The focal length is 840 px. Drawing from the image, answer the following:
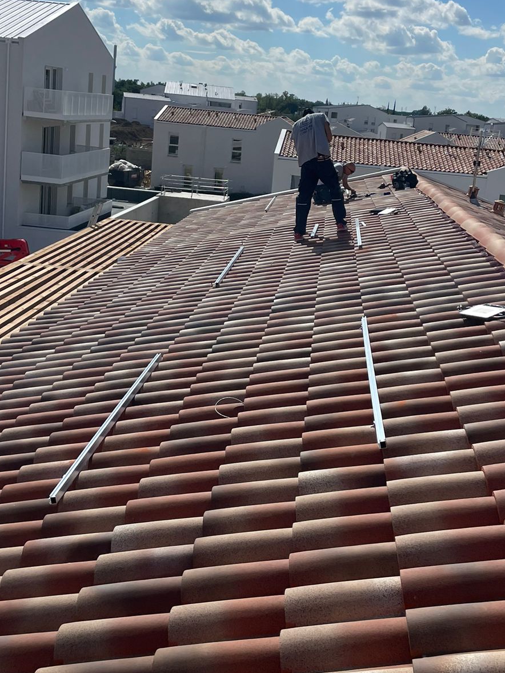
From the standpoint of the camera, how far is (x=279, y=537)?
4485 millimetres

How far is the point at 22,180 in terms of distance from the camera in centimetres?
3565

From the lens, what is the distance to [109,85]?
1768 inches

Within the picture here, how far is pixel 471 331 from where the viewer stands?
6.96 meters

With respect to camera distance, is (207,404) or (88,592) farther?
(207,404)

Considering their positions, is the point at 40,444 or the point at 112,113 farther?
the point at 112,113

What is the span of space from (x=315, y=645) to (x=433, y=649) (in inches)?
19.6

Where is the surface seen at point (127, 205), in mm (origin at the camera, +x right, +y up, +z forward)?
(-6501, 6832, 43995)

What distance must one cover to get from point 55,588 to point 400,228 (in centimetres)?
940

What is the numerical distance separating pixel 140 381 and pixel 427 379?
262 cm

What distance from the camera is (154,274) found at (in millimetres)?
13714

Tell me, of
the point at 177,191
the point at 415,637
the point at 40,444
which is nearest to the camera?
the point at 415,637

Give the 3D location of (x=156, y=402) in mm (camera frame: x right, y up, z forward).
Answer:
(-782, -535, 7022)

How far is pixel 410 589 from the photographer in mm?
3731

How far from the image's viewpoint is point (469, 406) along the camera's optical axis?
17.9 ft

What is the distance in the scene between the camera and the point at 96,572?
461cm

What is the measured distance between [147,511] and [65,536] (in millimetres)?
497

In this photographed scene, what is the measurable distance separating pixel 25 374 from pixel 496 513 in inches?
237

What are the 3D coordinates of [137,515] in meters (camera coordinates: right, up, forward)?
(-0.68, -1.05, 5.12)

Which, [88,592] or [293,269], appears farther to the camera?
[293,269]

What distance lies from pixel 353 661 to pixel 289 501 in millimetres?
1454

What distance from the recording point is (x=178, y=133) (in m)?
62.2

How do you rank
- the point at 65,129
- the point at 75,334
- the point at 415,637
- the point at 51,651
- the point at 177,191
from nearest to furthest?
the point at 415,637
the point at 51,651
the point at 75,334
the point at 65,129
the point at 177,191
